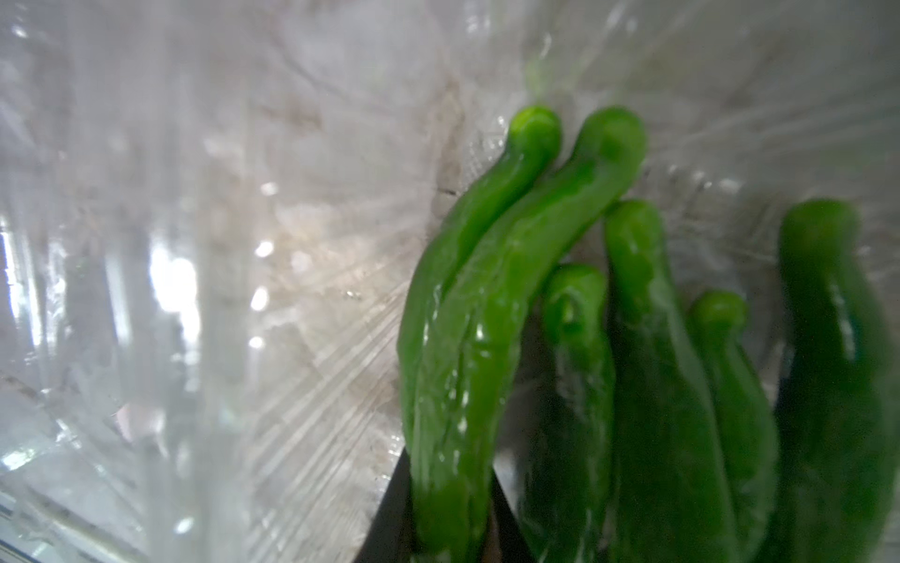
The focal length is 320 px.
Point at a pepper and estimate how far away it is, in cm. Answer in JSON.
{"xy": [454, 390], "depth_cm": 6.4}
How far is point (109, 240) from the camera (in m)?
0.10
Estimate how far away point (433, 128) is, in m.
0.07
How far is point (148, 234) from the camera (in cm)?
9.2
